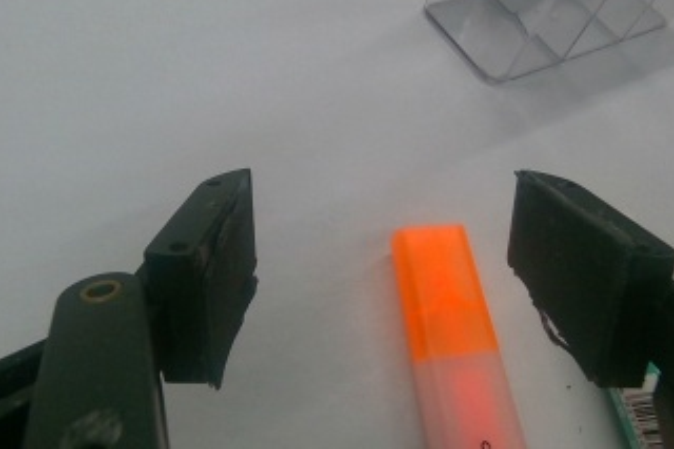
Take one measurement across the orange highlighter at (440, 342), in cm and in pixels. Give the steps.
True size ≈ 2.4 cm
Endpoints: (410, 350), (494, 329)
Size in the image = √((494 - 410)² + (350 - 329)²) = 87 px
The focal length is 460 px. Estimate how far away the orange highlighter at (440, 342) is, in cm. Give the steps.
Depth = focal length × true size / size in the image = 460 × 2.4 / 87 = 12.7 cm
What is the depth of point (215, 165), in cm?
16.5
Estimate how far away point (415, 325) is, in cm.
13.0
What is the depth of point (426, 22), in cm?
22.2
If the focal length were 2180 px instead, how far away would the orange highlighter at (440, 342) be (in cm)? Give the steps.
Depth = focal length × true size / size in the image = 2180 × 2.4 / 87 = 60.1 cm
